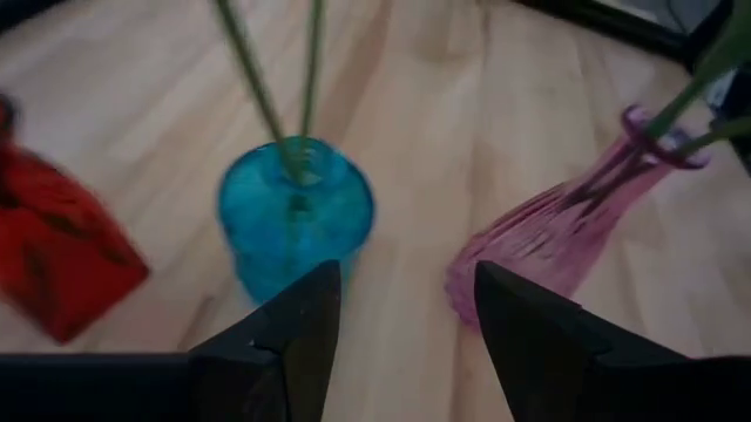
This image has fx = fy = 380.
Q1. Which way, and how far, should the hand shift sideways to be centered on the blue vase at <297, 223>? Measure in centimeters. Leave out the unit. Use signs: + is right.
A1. -4.4

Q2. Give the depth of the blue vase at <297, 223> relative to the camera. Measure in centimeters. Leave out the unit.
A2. 16.0

